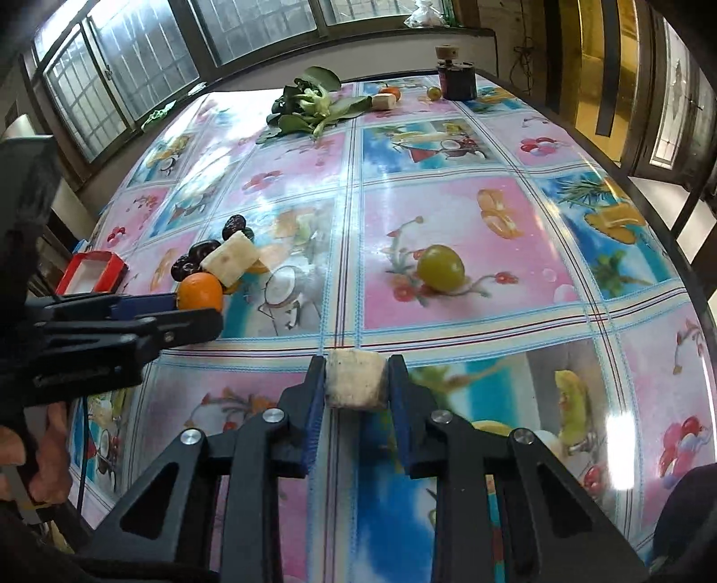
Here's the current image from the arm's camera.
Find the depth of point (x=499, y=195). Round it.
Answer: The camera is 0.18 m from point (x=499, y=195).
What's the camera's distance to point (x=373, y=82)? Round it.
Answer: It's 0.44 m away.
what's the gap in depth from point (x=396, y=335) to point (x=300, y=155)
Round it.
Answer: 0.14 m.
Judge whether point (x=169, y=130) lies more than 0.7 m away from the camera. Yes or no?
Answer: No.
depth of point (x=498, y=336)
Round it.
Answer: The depth is 0.12 m.
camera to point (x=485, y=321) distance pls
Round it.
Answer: 0.13 m or so.
